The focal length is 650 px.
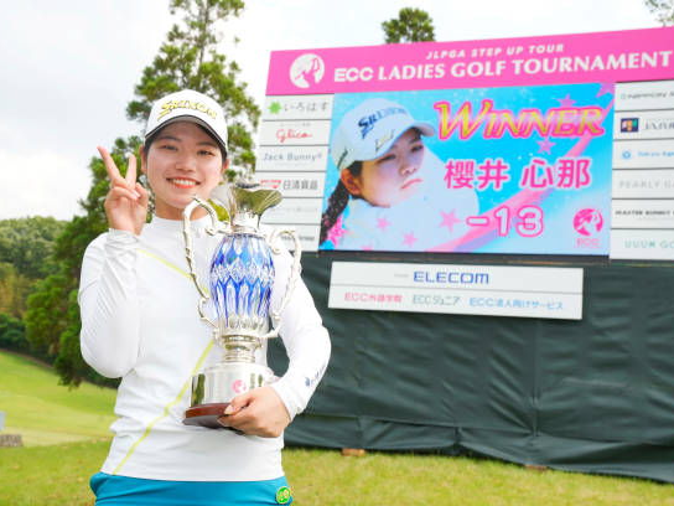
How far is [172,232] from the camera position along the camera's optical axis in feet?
5.36

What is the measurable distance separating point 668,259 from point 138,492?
6.76 meters

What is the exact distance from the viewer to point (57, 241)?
1310cm

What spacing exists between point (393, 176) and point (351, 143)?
2.45ft

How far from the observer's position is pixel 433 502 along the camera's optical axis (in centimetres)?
559

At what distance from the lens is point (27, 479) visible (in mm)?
7164

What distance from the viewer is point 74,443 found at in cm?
1048

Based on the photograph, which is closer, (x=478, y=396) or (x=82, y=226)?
(x=478, y=396)

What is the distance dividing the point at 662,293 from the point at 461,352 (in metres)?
2.23

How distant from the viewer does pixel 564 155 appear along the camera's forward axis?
7.40m

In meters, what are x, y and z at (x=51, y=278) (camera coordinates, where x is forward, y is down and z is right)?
(13.13, 0.51, -5.78)

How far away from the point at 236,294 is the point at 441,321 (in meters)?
6.29

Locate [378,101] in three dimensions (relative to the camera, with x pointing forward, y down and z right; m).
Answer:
(8.23, -1.92, 0.53)

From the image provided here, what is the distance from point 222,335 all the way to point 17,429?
17.6m

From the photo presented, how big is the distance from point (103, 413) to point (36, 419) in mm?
4282

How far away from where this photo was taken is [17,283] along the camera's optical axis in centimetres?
3909

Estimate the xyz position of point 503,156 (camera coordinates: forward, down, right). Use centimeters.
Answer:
(760, -112, 195)

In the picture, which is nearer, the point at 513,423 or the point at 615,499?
the point at 615,499

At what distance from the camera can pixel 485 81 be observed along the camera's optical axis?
790cm

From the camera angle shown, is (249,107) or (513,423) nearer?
(513,423)

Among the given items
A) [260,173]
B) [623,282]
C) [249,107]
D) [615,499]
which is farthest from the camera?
[249,107]

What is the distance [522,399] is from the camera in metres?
7.19

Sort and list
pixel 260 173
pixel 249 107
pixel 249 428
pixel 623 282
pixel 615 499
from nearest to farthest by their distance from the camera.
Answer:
pixel 249 428 → pixel 615 499 → pixel 623 282 → pixel 260 173 → pixel 249 107
